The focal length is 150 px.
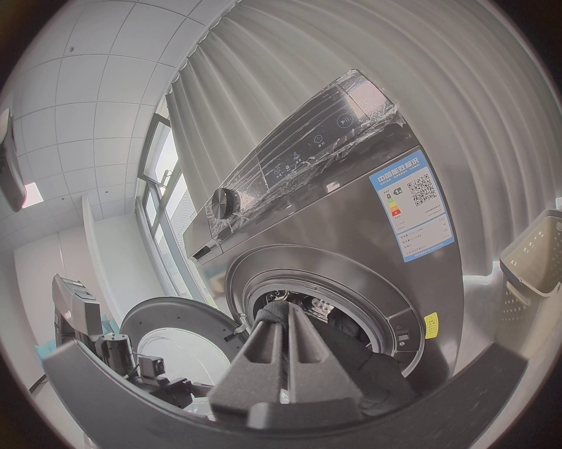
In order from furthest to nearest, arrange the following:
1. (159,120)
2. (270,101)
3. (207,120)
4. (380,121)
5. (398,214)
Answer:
1. (159,120)
2. (207,120)
3. (270,101)
4. (398,214)
5. (380,121)

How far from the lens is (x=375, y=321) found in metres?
0.188

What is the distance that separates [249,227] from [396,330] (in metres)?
0.299

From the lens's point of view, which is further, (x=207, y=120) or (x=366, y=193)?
(x=207, y=120)

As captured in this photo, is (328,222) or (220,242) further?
(220,242)

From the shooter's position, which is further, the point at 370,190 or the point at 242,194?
the point at 242,194

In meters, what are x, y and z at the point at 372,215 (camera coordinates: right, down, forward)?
(0.104, -0.009, 0.158)

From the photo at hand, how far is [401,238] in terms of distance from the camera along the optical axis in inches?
5.71

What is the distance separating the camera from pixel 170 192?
6.612 ft

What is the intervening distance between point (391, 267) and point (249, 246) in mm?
227

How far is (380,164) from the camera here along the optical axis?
0.462ft

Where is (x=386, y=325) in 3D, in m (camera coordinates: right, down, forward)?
(0.164, 0.160, 0.179)

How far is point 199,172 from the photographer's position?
109.2cm

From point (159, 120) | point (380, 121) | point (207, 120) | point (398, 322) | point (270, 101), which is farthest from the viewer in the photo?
point (159, 120)

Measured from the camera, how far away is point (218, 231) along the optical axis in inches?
11.78

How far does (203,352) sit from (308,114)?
1.857 feet

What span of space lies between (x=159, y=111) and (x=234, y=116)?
5.458 ft

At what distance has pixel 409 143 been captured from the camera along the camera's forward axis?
0.388 feet

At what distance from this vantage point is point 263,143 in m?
0.211

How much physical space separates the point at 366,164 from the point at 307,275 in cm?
18.2

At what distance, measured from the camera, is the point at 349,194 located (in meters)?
0.165

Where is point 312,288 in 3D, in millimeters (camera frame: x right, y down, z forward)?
(50, 104, 231)

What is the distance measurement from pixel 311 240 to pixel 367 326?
17.1 centimetres
